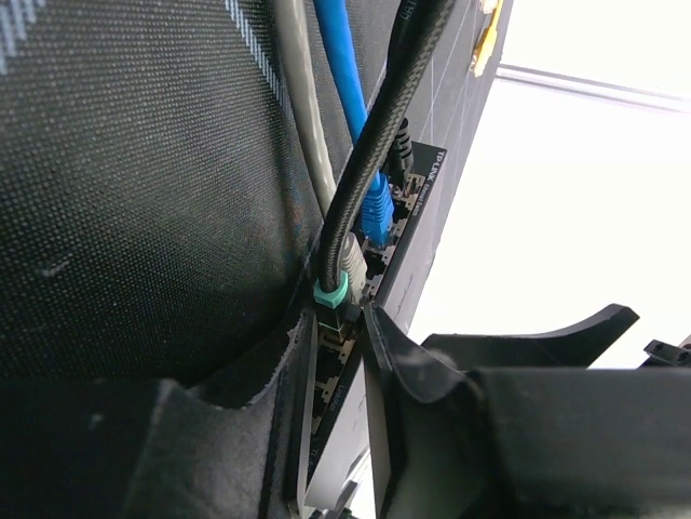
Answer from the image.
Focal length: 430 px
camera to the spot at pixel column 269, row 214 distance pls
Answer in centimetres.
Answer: roughly 10.6 cm
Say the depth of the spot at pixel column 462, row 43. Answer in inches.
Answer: roughly 12.0 in
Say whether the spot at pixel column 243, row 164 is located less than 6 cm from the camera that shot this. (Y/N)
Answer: N
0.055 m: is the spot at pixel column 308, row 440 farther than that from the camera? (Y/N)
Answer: Y
